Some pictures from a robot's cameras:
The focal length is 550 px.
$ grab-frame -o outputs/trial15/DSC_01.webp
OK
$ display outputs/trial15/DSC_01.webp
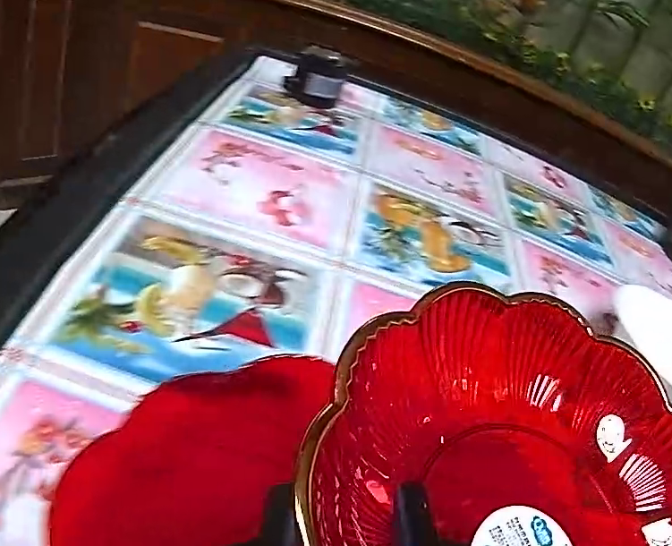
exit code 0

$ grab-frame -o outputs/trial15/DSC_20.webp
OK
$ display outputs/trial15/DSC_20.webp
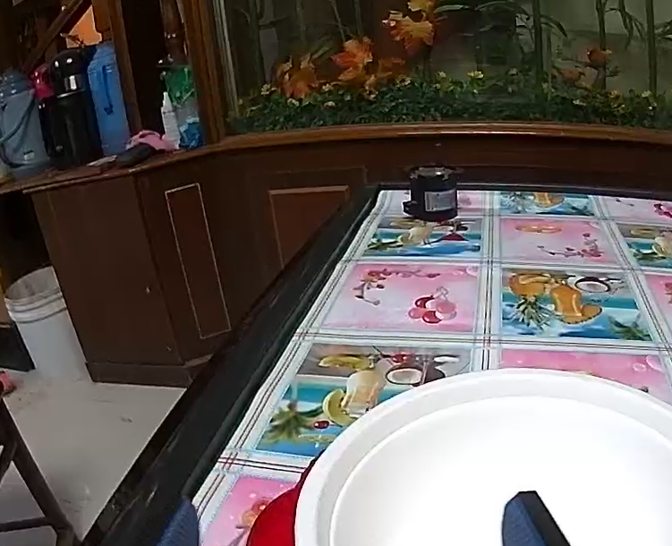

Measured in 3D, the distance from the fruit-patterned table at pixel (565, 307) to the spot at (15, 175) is 172.2 centimetres.
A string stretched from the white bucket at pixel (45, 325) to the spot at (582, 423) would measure 192.4 centimetres.
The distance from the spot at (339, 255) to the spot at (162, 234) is 107.3 centimetres.
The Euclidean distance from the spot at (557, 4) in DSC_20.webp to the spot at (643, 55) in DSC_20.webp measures 27.0 centimetres.
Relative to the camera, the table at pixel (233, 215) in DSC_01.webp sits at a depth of 37.3 centimetres.
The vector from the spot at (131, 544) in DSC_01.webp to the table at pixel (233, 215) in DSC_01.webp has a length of 24.0 centimetres.
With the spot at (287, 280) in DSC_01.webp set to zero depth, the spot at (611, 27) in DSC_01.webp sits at 90.9 centimetres.
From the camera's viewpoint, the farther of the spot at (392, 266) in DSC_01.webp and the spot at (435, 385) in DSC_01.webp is the spot at (392, 266) in DSC_01.webp.
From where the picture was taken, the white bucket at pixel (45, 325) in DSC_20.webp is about 175.4 centimetres away.
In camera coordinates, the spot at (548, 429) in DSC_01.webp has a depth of 17.7 centimetres.
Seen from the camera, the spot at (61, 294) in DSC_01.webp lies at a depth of 27.0 centimetres.
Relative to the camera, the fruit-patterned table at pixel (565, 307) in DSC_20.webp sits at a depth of 44.2 centimetres.
